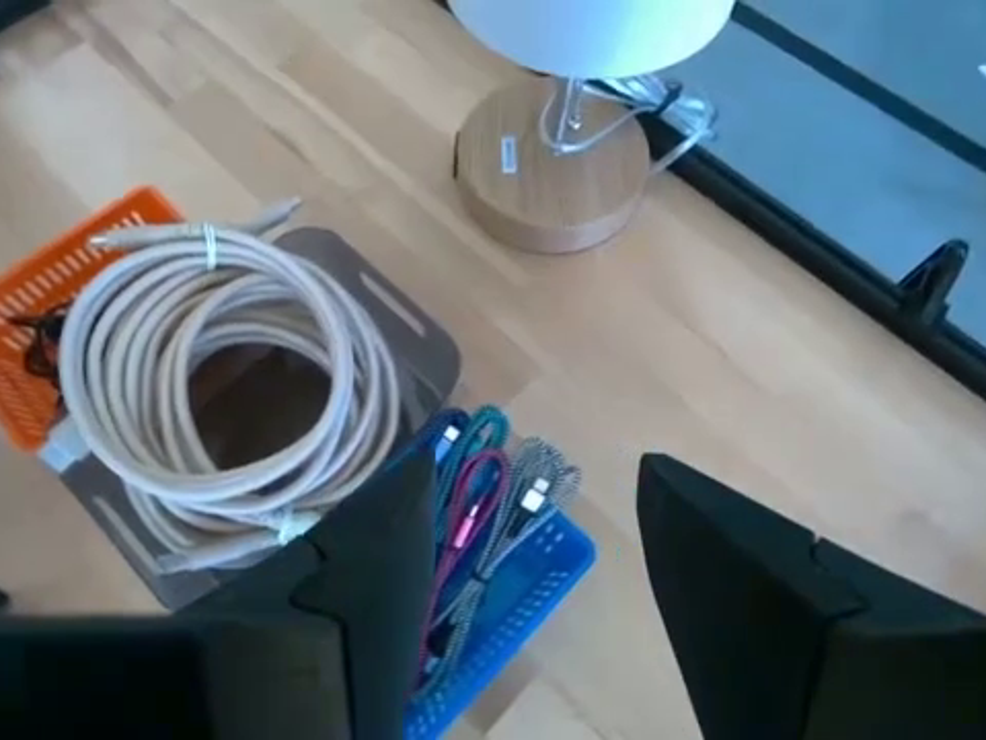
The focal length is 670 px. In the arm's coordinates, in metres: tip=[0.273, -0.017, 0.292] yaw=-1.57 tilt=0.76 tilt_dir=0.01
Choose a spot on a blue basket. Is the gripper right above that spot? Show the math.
Blue basket: at (533, 582)
Going straight down, the gripper lands at: (502, 601)
Offset right in the image ≈ 0.018 m
Offset up in the image ≈ 0.010 m
Image right, in the arm's axes = (cos(yaw), sin(yaw)) = (cos(-1.57), sin(-1.57)) = (0.001, -1.000)
Image up, in the arm's axes = (-sin(yaw), cos(yaw)) = (1.000, 0.001)
Move = offset right * image right + offset up * image up = 0.018 * (0.001, -1.000) + 0.010 * (1.000, 0.001) = (0.010, -0.018) m
Goal = tip + move = (0.273, -0.017) + (0.010, -0.018) = (0.283, -0.035) m
Distance to move = sqrt(0.010^2 + (-0.018)^2) = 0.021 m
Lined up (within 0.02 m)? 0.021 >= 0.02, so no
